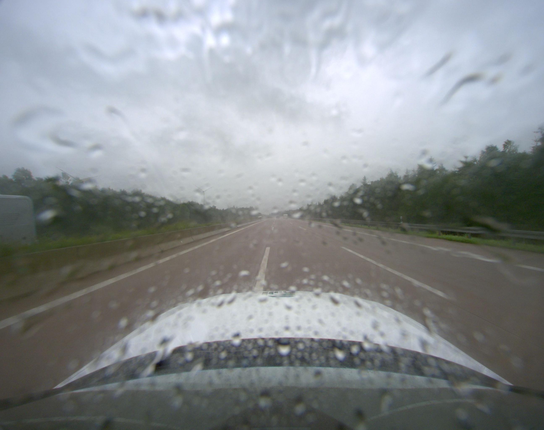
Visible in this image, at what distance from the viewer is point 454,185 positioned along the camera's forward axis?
90.7 ft

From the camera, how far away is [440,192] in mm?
30836

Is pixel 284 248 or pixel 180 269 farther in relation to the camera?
pixel 284 248

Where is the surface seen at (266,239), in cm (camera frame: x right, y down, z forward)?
(-58, 163, 1339)

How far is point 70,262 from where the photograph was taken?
200 inches

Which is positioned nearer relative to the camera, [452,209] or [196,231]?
[196,231]

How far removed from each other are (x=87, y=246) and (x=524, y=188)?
113 ft

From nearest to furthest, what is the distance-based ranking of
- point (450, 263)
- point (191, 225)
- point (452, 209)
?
1. point (450, 263)
2. point (191, 225)
3. point (452, 209)

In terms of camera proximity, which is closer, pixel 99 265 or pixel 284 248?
pixel 99 265

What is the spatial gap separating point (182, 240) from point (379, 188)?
50513mm

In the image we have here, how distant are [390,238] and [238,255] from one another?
9.67 meters

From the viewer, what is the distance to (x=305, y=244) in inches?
411

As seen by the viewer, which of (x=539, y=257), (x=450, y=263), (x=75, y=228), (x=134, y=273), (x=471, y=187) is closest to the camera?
(x=134, y=273)

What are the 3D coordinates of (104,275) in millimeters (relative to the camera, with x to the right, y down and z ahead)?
(-4540, 1621, 5400)

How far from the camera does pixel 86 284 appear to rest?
4714 mm

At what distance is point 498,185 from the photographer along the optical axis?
23.8 m

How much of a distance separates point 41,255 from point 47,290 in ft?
2.53

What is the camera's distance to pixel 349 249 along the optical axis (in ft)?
29.2

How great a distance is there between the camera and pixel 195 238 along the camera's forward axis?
12464 millimetres

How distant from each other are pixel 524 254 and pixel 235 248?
11.0 metres

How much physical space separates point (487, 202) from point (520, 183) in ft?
10.6

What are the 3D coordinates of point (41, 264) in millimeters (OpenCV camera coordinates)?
(-5139, 1097, 4470)

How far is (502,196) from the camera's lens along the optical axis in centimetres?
2300
